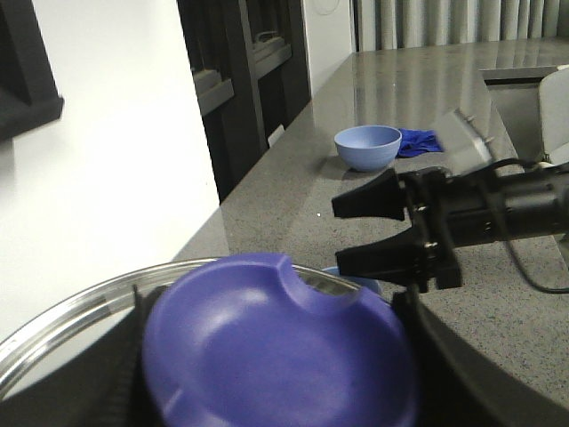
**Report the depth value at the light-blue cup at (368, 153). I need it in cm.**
90.8

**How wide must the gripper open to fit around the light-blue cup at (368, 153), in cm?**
12.8

